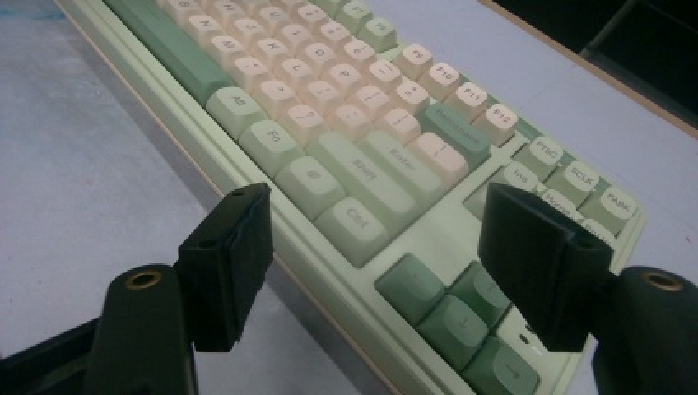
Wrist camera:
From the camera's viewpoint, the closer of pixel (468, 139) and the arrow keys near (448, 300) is the arrow keys near (448, 300).
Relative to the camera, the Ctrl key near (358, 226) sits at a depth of 4.9 inches.
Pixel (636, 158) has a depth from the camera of 10.8 inches.
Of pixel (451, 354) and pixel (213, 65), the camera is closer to pixel (451, 354).
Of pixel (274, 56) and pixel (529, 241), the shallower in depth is pixel (529, 241).
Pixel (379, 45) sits 7.9 inches from the camera.
